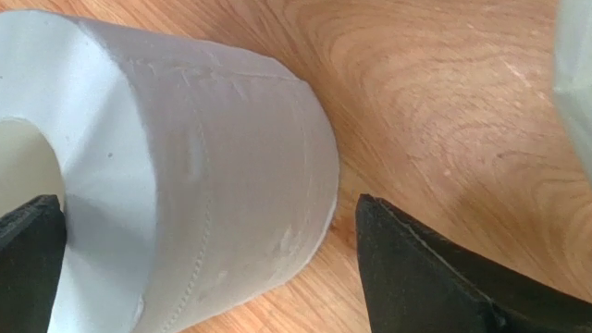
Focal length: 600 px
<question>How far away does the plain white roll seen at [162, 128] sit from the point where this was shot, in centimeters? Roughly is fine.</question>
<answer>14</answer>
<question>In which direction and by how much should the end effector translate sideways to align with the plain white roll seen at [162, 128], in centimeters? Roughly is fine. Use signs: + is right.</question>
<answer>-1</answer>
